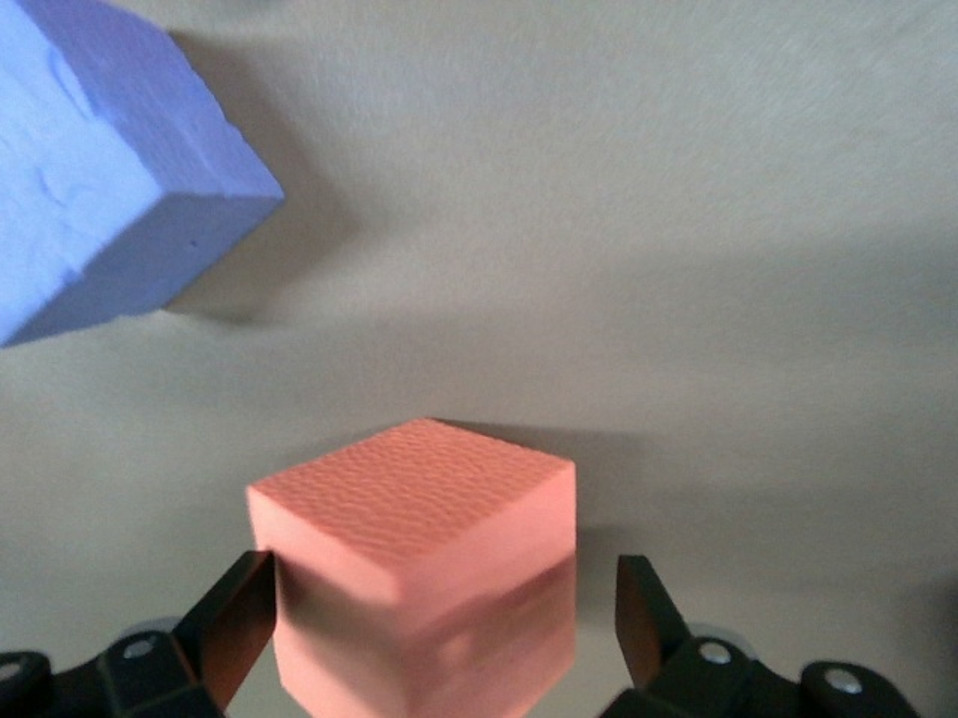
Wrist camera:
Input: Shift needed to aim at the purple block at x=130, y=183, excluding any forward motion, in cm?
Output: left: 6.1; up: 10.3
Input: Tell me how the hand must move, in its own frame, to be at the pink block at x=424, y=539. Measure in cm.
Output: left: 0.2; up: 2.8; back: 3.6
